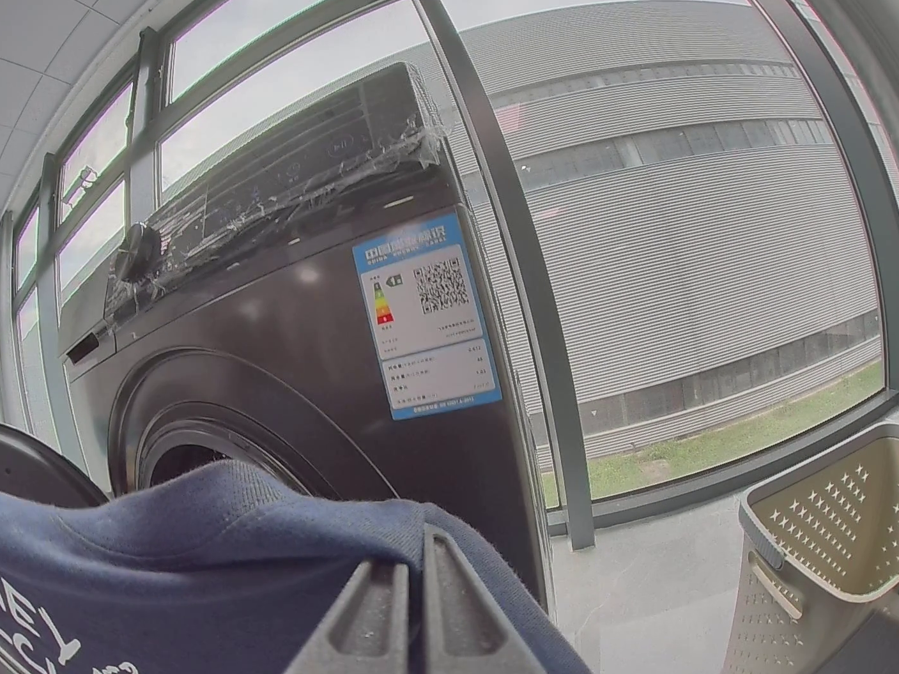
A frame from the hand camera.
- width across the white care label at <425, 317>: 66 mm.
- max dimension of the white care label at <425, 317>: 113 mm.
